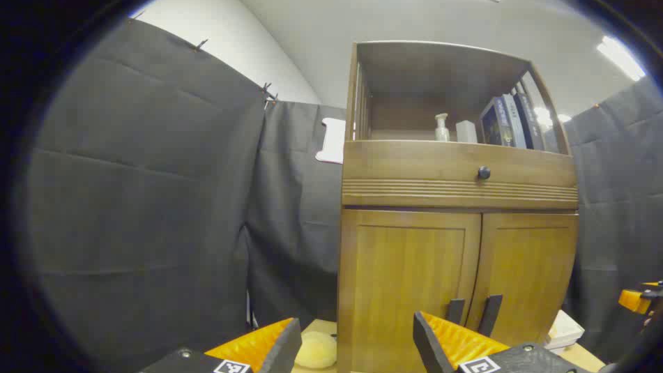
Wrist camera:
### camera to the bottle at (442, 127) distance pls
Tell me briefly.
The scene depth at the bottle at (442, 127) is 65.2 centimeters.

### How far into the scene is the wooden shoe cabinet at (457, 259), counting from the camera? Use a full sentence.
Measured from the camera, the wooden shoe cabinet at (457, 259) is 40.0 centimeters away.

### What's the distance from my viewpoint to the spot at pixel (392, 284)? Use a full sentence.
The estimated depth of the spot at pixel (392, 284) from the camera is 43.8 centimeters.

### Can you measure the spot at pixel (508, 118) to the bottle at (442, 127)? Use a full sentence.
Between the spot at pixel (508, 118) and the bottle at (442, 127), the distance is 23.7 centimeters.

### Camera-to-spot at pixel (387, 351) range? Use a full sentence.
In this image, the depth of the spot at pixel (387, 351) is roughly 40.6 centimeters.

